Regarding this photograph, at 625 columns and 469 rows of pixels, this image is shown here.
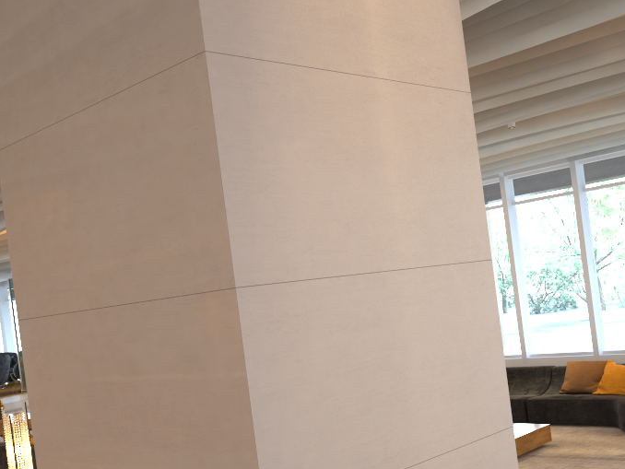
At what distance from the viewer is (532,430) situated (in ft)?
25.8

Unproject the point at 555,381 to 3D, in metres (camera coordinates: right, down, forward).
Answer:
(2.93, 1.76, 9.71)

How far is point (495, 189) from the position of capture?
15175 mm

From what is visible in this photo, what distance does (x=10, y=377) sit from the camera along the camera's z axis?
2716 cm

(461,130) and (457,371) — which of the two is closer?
(457,371)

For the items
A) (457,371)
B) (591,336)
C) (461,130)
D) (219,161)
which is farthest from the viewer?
(591,336)

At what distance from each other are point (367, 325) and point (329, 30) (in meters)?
0.91

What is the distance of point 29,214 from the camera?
114 inches

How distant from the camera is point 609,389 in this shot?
29.1 feet

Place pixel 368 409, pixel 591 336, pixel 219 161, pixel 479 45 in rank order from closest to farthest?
pixel 219 161 < pixel 368 409 < pixel 479 45 < pixel 591 336

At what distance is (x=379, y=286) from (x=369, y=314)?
0.35 feet

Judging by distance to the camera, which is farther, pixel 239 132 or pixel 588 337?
pixel 588 337

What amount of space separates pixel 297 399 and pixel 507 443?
108cm

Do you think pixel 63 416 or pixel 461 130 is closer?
pixel 63 416

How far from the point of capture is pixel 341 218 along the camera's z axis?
2.47m

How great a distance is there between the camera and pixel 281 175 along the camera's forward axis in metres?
2.32

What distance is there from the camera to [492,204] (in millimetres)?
15221

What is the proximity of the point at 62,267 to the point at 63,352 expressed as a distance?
29 cm

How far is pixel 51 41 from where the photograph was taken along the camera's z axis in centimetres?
273

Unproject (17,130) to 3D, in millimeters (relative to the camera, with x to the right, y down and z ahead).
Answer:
(-1040, -364, 2927)

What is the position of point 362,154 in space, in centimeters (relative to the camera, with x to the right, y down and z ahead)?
(16, -25, 258)

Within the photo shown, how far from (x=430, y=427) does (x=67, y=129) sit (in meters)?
1.53

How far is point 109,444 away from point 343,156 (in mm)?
1188
